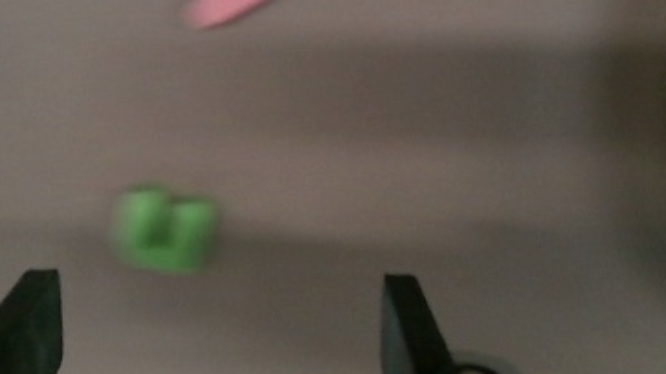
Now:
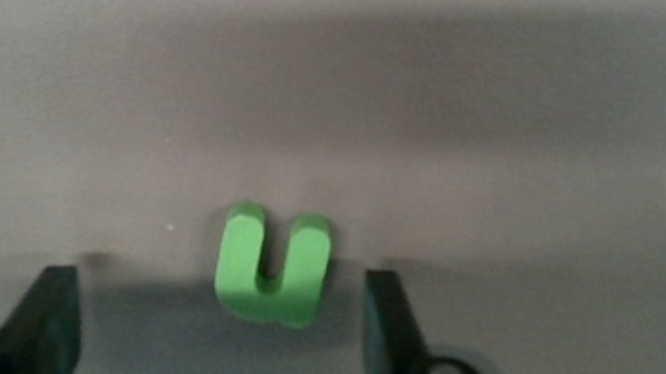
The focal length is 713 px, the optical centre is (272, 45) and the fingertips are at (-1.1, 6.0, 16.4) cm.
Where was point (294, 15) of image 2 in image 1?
[185, 53]
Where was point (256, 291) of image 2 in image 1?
[153, 248]
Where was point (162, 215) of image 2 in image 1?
[83, 189]
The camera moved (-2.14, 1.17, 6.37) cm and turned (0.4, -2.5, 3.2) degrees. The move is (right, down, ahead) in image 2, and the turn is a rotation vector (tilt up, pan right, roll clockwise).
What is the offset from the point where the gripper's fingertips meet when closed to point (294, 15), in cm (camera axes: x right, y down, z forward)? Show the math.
Same point in image 1: (185, 53)
Lens distortion: small
Without the rotation = (185, 53) rotated by (-0.4, 2.5, -3.2) degrees = (217, 62)
Parallax in x = 217 - 294 = -77 px
Pixels from centre = 217 - 272 = -55 px
Depth = (focal length × move right - pixels from centre × move ahead) / parallax = (713 × (-2.14) - (-55) × 6.37) / (-77) = (-1525.82 - (-350.35)) / (-77) = -1175.47 / (-77) = 15.3 cm
Right of the camera = (x - centre x) × depth / focal length = (294 - 272) × 15.3 / 713 = 0.5 cm
Down from the camera = (y - centre y) × depth / focal length = (15 - 45) × 15.3 / 713 = -0.6 cm
From the fingertips = (right, down, depth) - fingertips = (0.5, -0.6, 15.3) - (-1.1, 6.0, 16.4) = (1.6, -6.6, -1.1) cm
Between the fingers? no
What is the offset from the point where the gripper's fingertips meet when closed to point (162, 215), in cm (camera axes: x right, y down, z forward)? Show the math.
Same point in image 1: (83, 189)
Lens distortion: small
Without the rotation = (83, 189) rotated by (-0.4, 2.5, -3.2) degrees = (124, 202)
Parallax in x = 124 - 162 = -38 px
Pixels from centre = 124 - 272 = -148 px
Depth = (focal length × move right - pixels from centre × move ahead) / parallax = (713 × (-2.14) - (-148) × 6.37) / (-38) = (-1525.82 - (-942.76)) / (-38) = -583.06 / (-38) = 15.3 cm
Right of the camera = (x - centre x) × depth / focal length = (162 - 272) × 15.3 / 713 = -2.4 cm
Down from the camera = (y - centre y) × depth / focal length = (215 - 45) × 15.3 / 713 = 3.6 cm
From the fingertips = (right, down, depth) - fingertips = (-2.4, 3.6, 15.3) - (-1.1, 6.0, 16.4) = (-1.3, -2.4, -1.1) cm
Between the fingers? no
